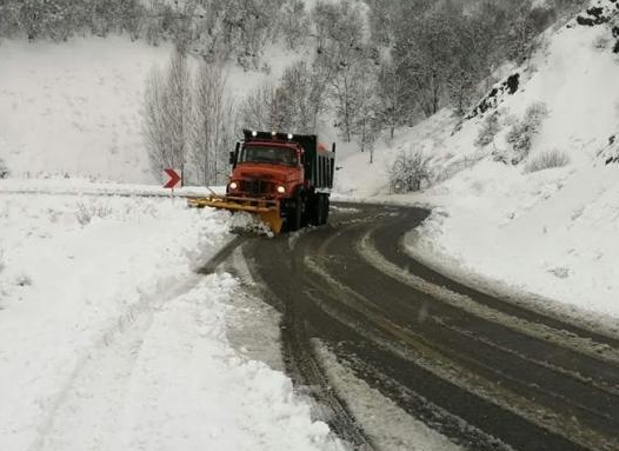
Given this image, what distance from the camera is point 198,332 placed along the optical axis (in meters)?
6.16

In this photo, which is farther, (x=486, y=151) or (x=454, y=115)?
(x=454, y=115)

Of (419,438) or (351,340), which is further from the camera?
(351,340)

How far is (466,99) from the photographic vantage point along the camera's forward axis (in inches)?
1773

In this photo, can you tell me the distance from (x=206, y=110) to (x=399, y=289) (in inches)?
1261

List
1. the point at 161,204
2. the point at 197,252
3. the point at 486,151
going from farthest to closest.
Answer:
the point at 486,151, the point at 161,204, the point at 197,252

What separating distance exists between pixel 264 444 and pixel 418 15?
2512 inches

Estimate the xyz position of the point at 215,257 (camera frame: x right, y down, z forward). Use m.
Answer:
(-1.86, 0.63, 10.97)

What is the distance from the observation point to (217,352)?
557cm

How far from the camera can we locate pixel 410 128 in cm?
5270

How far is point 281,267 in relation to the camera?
10329mm

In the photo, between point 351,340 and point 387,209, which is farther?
point 387,209

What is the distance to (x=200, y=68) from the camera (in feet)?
132

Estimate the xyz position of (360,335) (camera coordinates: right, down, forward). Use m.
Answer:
(0.60, 1.29, 6.47)

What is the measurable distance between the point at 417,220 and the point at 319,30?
136ft

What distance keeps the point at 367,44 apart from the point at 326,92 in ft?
36.0

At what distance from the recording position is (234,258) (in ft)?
35.8

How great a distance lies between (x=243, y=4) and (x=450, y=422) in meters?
53.1

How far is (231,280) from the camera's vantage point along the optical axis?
8.86 metres

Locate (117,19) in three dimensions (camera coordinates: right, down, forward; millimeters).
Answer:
(-15695, -16801, 44821)

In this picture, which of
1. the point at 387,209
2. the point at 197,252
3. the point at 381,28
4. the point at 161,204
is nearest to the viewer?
the point at 197,252

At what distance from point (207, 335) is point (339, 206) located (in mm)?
21095

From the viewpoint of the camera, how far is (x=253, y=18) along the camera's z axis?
5258 cm
